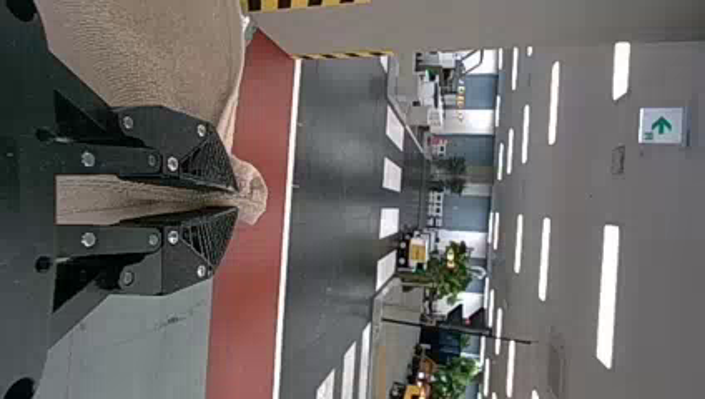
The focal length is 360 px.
point <195, 328> depth estimate	6.3 feet
point <522, 155> to point <343, 40> straight line	22.0 feet
3D distance between point <195, 328> and point <404, 208>	25.2 feet
point <522, 155> z distance from camera	26.2 feet
